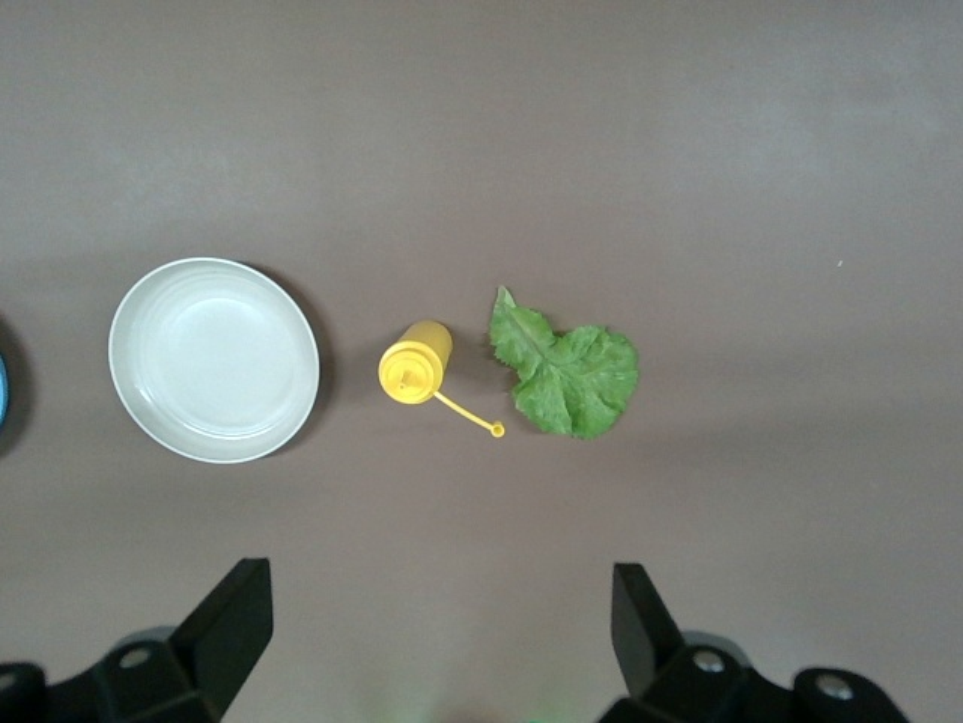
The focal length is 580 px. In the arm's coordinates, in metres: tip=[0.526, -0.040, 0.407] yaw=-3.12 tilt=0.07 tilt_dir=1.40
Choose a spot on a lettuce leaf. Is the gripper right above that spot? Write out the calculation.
Lettuce leaf: at (569, 369)
Where the gripper would land: (475, 349)
Gap right in the picture: about 0.090 m
Gap up in the picture: about -0.018 m
Picture right, in the arm's axes = (cos(yaw), sin(yaw)) = (cos(-3.12), sin(-3.12)) = (-1.000, -0.022)
Picture up, in the arm's axes = (-sin(yaw), cos(yaw)) = (0.022, -1.000)
Move = gap right * picture right + gap up * picture up = 0.090 * (-1.000, -0.022) + (-0.018) * (0.022, -1.000) = (-0.090, 0.016) m
Target = tip + move = (0.526, -0.040) + (-0.090, 0.016) = (0.436, -0.024) m
Length of the move = sqrt((-0.090)^2 + 0.016^2) = 0.091 m
Lined up (within 0.02 m)? 0.091 >= 0.02, so no
